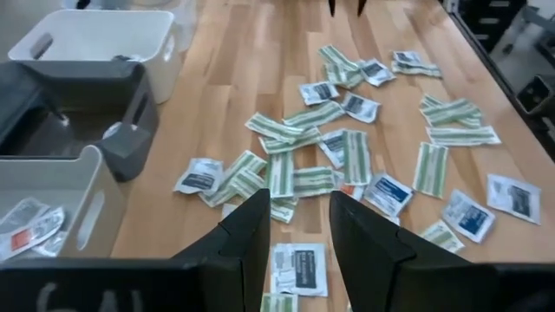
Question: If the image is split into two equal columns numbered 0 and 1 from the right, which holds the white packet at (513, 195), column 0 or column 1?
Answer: Column 0.

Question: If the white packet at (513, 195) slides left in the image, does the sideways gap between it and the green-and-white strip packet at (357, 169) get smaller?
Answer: Yes.

